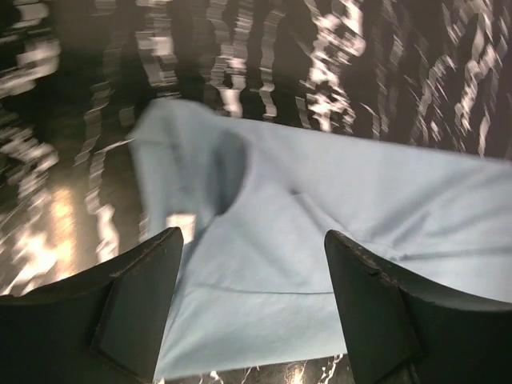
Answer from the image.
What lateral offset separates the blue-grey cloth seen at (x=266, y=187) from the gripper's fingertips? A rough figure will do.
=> Right: 10 millimeters
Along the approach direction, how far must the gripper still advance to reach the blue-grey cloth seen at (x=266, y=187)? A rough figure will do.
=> 119 millimeters
